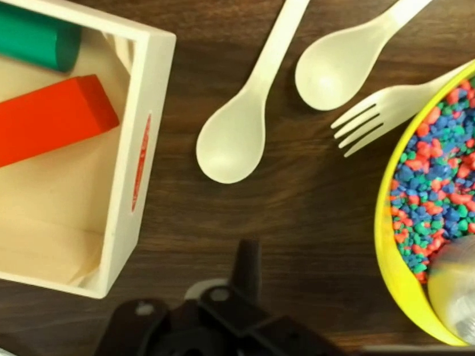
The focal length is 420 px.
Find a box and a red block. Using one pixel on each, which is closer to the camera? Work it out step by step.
Box: at (31, 221), depth ≈ 25.7 cm
Red block: at (62, 114), depth ≈ 21.0 cm
Comparison: 21.0 < 25.7
Closer: red block
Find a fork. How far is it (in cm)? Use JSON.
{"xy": [397, 101], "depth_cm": 24.7}
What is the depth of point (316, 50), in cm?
23.0
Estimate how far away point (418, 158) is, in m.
0.227
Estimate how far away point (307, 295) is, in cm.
29.9
